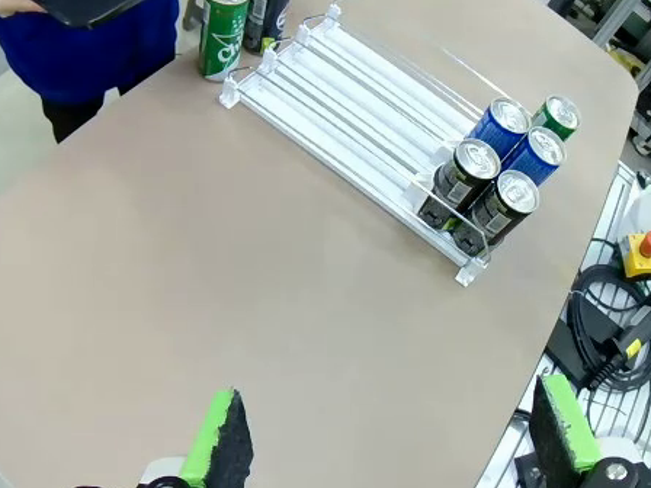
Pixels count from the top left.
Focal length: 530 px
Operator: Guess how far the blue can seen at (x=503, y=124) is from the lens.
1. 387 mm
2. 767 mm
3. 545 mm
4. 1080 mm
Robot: 3
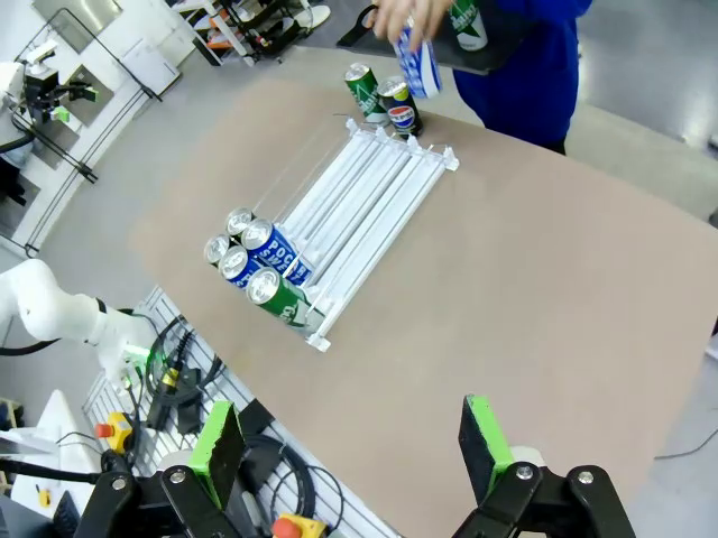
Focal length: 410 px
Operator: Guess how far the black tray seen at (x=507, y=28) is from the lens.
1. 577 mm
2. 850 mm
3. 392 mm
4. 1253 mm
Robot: 1
